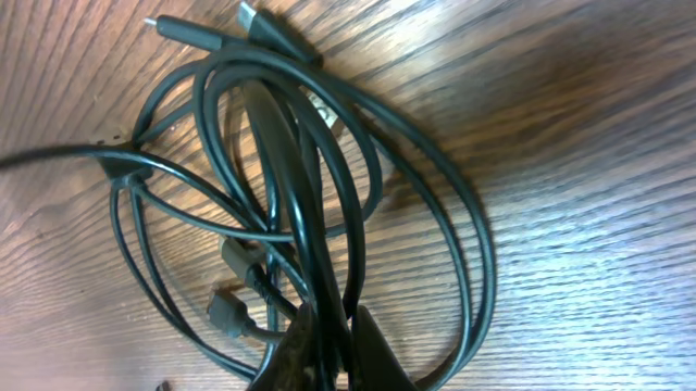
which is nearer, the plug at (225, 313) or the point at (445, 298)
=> the point at (445, 298)
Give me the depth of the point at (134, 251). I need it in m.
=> about 0.197 meters
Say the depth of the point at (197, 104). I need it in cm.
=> about 12.2 centimeters
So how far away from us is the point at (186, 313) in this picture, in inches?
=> about 7.8 inches
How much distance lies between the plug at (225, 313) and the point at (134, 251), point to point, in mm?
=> about 71 millimeters
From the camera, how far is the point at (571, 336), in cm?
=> about 10.8 centimeters
